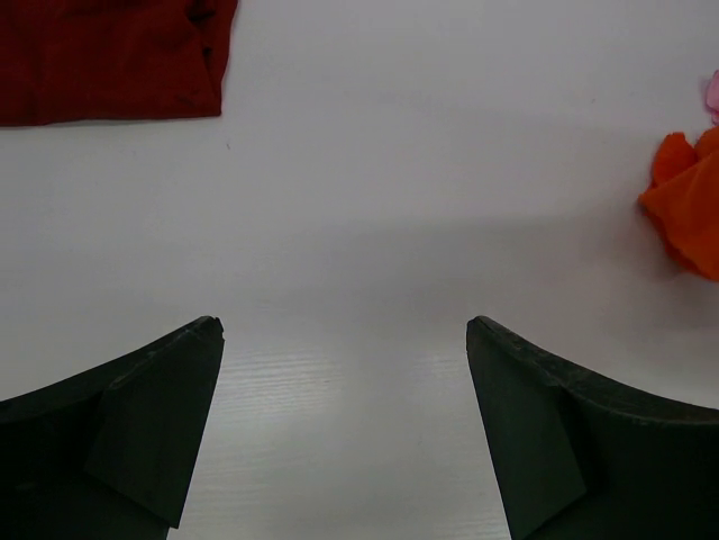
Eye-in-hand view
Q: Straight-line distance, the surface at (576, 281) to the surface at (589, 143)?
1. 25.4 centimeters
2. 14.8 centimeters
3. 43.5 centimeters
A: 2
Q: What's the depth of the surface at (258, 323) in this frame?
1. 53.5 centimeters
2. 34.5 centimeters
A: 2
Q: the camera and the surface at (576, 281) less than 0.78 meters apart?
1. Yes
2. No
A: 1
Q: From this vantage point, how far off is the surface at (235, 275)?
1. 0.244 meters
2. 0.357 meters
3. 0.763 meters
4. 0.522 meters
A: 2
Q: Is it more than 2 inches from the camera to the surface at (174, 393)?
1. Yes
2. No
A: 1
